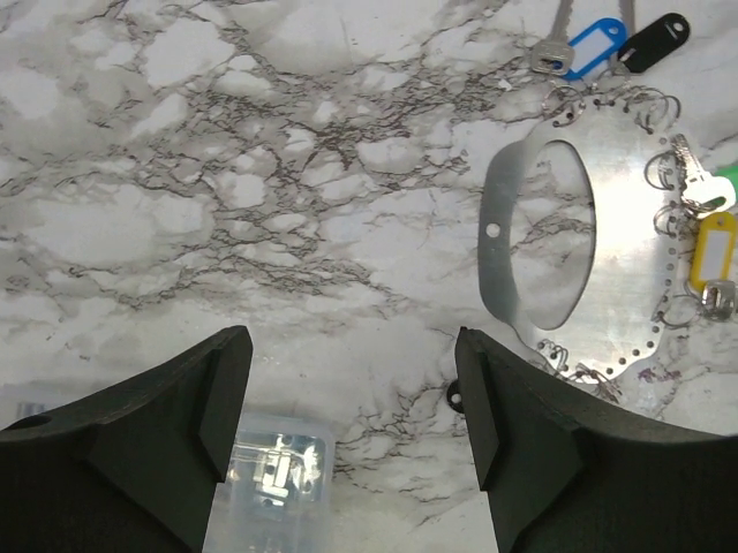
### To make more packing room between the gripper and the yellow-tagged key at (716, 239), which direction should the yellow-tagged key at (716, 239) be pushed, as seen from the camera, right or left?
right

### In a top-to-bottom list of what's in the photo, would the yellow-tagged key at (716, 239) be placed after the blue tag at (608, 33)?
yes

